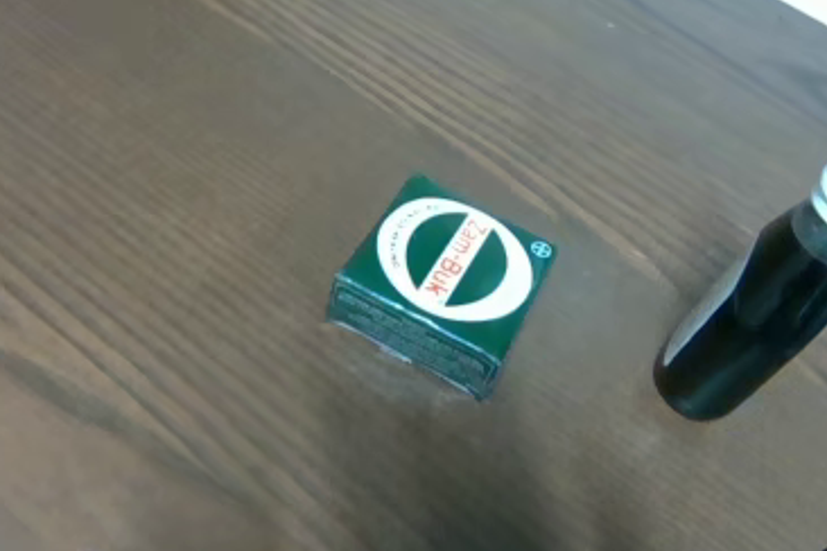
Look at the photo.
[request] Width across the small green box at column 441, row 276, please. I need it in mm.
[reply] Something like 61 millimetres.
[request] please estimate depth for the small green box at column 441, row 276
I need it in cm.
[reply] Looks like 25 centimetres.
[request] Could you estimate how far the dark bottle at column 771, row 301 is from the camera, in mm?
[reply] 233 millimetres, roughly.
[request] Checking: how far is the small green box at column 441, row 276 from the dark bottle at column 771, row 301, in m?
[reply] Approximately 0.11 metres.
